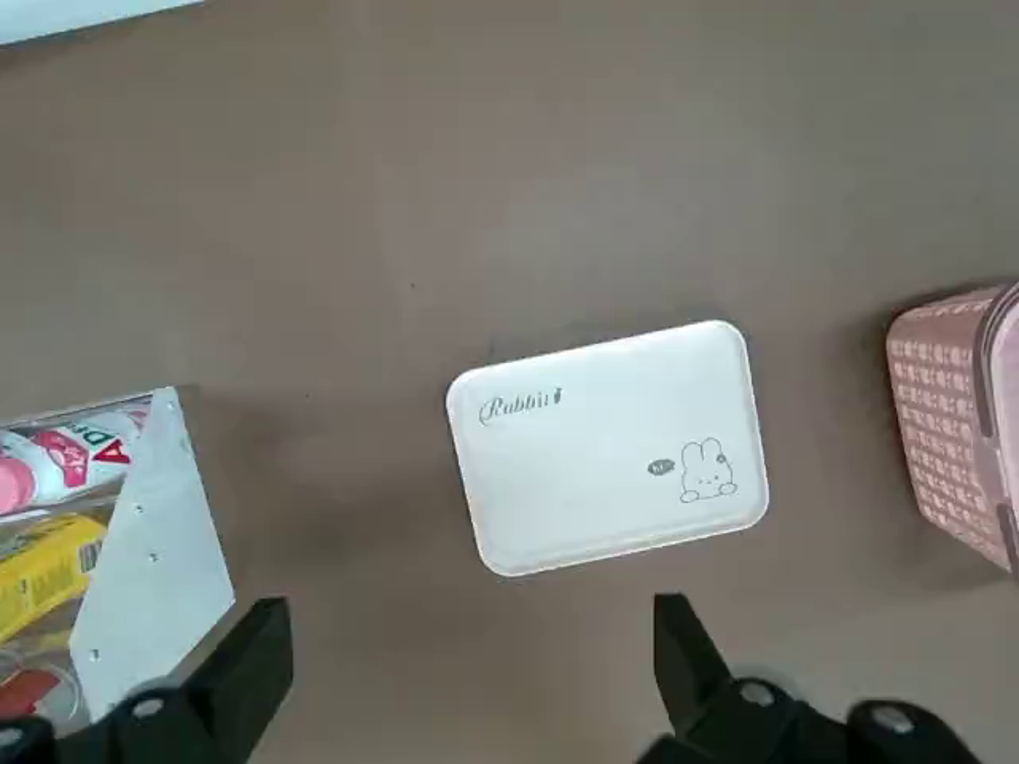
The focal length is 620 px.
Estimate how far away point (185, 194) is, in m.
0.60
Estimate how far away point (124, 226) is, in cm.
60.0
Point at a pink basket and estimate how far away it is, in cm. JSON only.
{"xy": [952, 349], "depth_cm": 50.1}
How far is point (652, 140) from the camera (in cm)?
59.9
